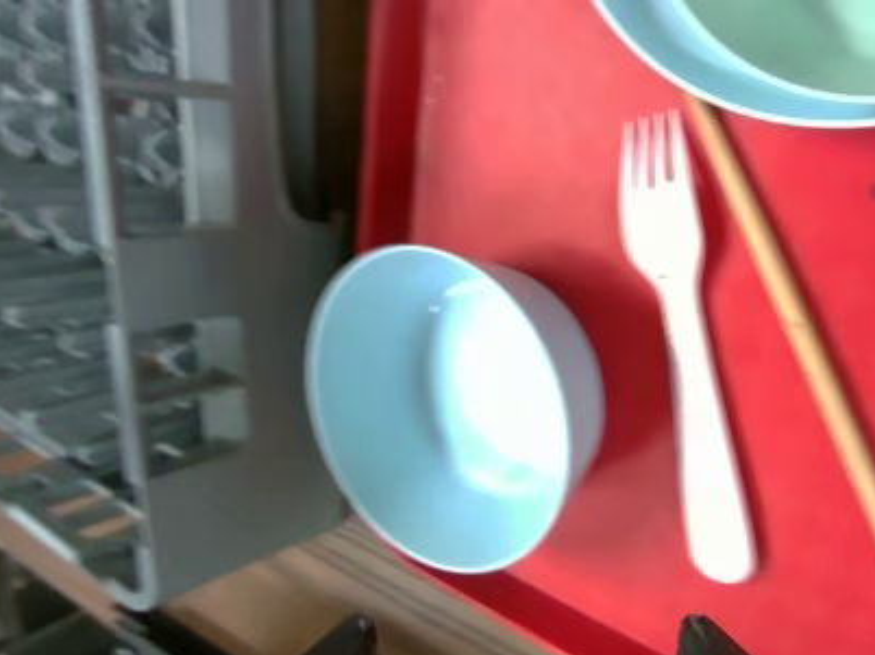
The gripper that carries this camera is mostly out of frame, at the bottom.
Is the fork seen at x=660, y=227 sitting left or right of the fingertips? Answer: Right
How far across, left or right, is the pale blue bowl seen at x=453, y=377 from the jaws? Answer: 1.3 inches left
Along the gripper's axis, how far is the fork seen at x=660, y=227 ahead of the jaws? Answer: 5.9 inches
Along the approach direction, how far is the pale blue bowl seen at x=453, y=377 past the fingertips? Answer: 7.9 inches
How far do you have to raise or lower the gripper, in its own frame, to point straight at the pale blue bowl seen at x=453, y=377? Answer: 1.9 inches down
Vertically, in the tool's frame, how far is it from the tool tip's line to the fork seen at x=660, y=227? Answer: 1.0 inches up
